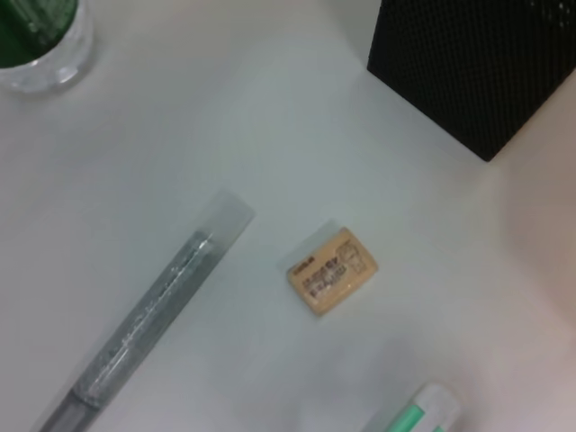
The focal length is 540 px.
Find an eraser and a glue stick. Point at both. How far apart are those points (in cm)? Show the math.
Eraser: at (334, 271), depth ≈ 21.8 cm
Glue stick: at (435, 411), depth ≈ 20.8 cm
Gap across the image ≈ 6.4 cm
Depth gap = 21.8 - 20.8 = 1.0 cm
Straight-line distance = √(gap across the image² + depth gap²) = √(6.4² + 1.0²) = 6.5 cm
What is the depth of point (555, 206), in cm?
23.2
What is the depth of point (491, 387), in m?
0.212
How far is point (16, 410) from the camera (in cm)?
21.3
